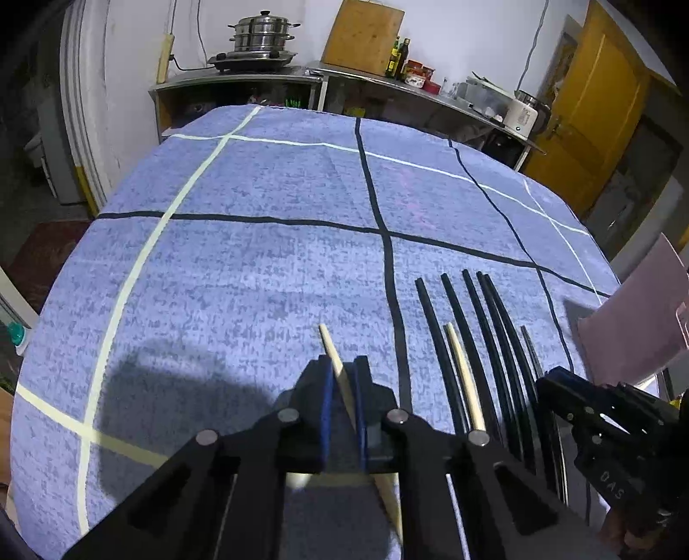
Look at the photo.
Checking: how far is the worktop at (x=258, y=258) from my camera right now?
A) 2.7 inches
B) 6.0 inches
B
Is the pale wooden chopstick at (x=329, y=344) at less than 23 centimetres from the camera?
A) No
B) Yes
B
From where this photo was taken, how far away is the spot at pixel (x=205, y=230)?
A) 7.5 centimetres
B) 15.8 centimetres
B
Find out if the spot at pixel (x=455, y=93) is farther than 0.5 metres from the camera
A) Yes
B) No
A
